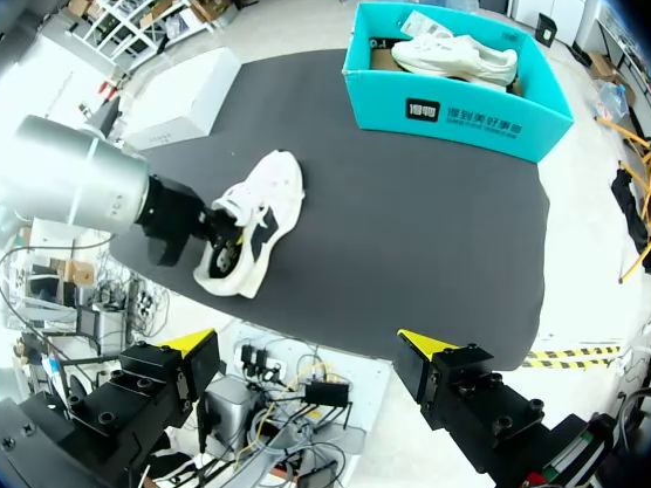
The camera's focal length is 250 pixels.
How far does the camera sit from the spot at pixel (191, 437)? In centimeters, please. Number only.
121
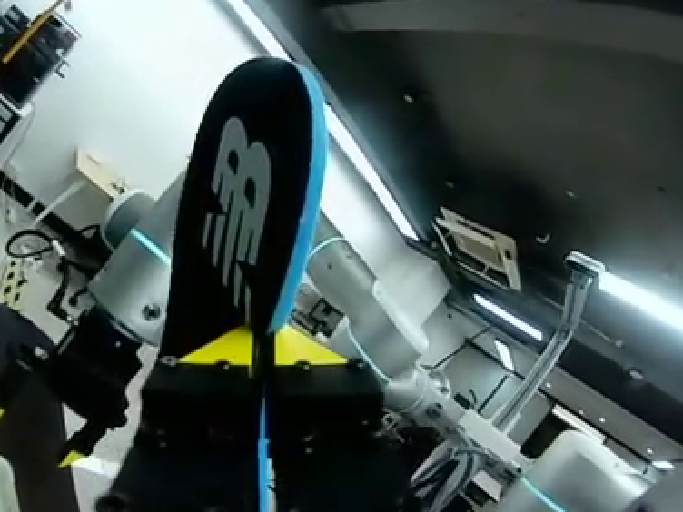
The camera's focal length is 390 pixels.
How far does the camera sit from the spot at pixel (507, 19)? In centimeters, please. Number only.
187
